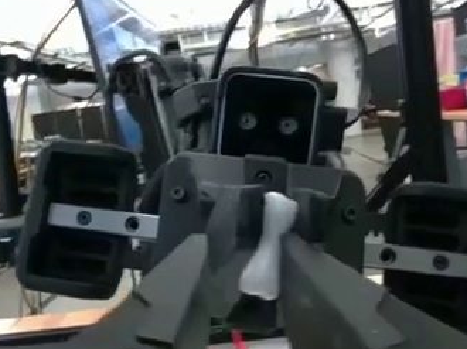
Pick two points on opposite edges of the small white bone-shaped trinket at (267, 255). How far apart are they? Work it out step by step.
Real size ≈ 2.6 cm
Endpoints: (256, 296), (285, 196)
Size in pixels = √((285 - 256)² + (296 - 196)²) = 104 px
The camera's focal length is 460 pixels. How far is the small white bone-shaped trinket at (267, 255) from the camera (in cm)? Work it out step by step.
Depth = focal length · real size / size in pixels = 460 · 2.6 / 104 = 11.5 cm
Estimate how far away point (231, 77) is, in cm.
20.9
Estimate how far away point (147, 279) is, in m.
0.079
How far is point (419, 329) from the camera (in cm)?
6.3
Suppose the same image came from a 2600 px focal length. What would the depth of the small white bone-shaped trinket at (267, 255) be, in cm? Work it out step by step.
Depth = focal length · real size / size in pixels = 2600 · 2.6 / 104 = 65.0 cm
